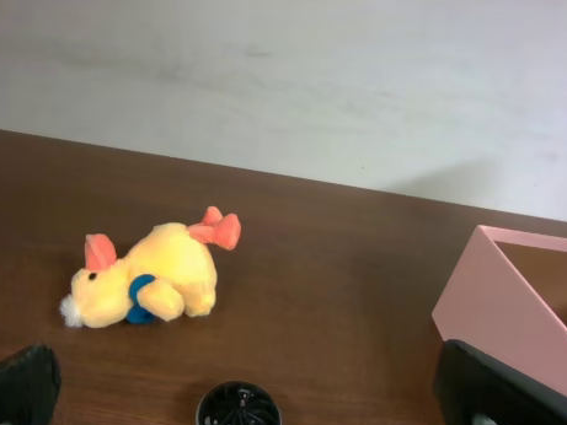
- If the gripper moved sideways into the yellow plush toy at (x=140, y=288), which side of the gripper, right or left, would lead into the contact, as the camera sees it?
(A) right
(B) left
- B
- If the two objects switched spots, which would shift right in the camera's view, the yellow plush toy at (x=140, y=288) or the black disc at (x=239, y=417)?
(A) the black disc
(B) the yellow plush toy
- B
